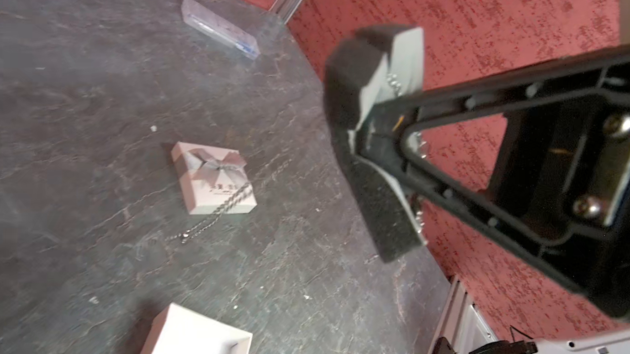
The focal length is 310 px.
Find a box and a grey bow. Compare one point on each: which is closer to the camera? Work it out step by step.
Box: pixel (194, 349), depth ≈ 25.9 cm
Grey bow: pixel (200, 163), depth ≈ 33.1 cm
Comparison: 25.9 < 33.1
Closer: box
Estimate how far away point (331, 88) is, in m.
0.09
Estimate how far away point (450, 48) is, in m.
0.62
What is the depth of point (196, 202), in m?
0.31
